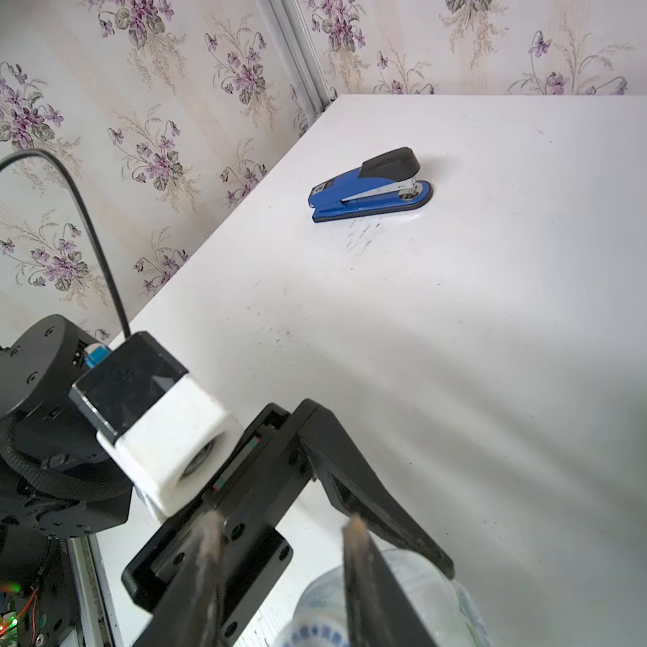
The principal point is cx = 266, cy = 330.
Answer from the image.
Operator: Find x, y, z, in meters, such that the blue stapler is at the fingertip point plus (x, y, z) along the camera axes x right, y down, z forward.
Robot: [0.124, -0.208, 0.347]
